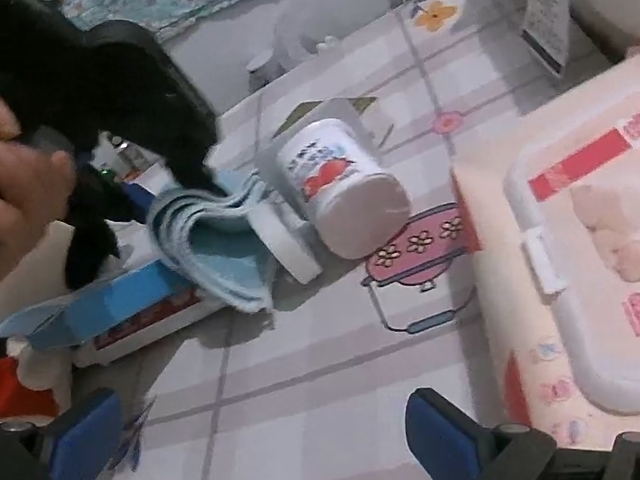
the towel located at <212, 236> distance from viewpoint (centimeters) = 29
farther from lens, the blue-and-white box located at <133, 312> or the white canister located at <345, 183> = blue-and-white box
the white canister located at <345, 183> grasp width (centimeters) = 4
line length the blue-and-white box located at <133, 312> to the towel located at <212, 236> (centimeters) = 6
